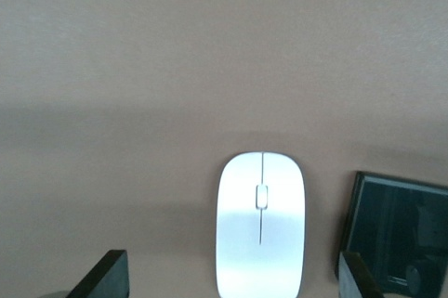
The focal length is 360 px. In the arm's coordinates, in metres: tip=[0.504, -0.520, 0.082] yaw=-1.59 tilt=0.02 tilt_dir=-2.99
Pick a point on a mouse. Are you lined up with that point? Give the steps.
Mouse: pixel (260, 203)
Going straight down, the gripper lands at: (240, 226)
Error right in the image ≈ 0.013 m
Error up in the image ≈ 0.014 m
Image right, in the arm's axes = (cos(yaw), sin(yaw)) = (cos(-1.59), sin(-1.59)) = (-0.019, -1.000)
Image up, in the arm's axes = (-sin(yaw), cos(yaw)) = (1.000, -0.019)
Move = error right × image right + error up × image up = 0.013 × (-0.019, -1.000) + 0.014 × (1.000, -0.019) = (0.014, -0.013) m
Target = tip + move = (0.504, -0.520) + (0.014, -0.013) = (0.518, -0.533) m
Length of the move = √(0.014² + (-0.013)²) = 0.019 m
Lined up (within 0.02 m)? 0.019 < 0.02, so yes
